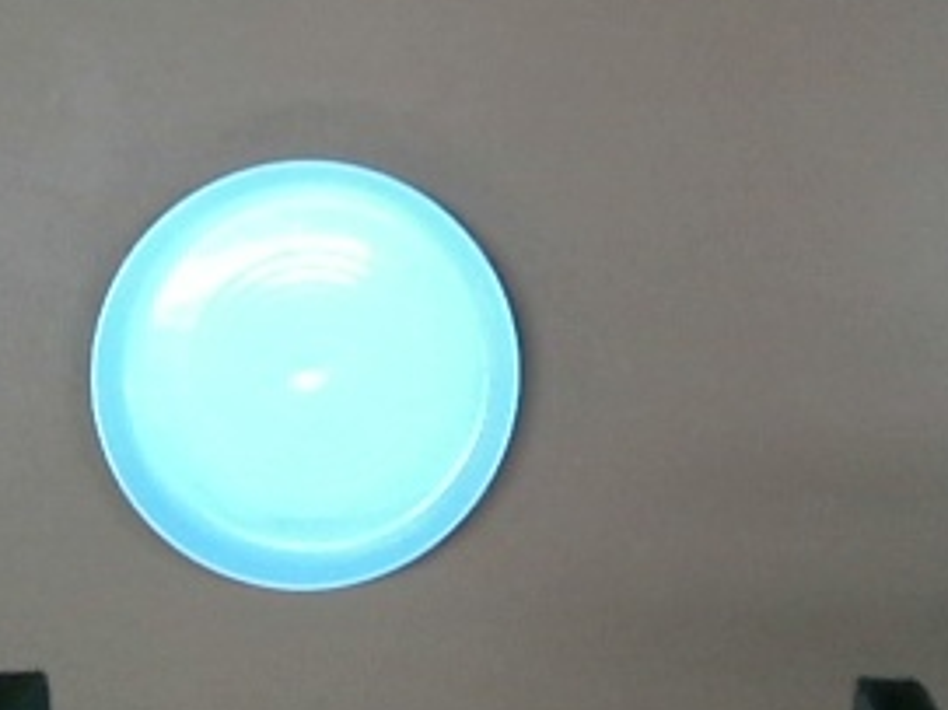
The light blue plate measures 18.5 cm across.
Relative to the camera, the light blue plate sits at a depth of 60.2 cm.
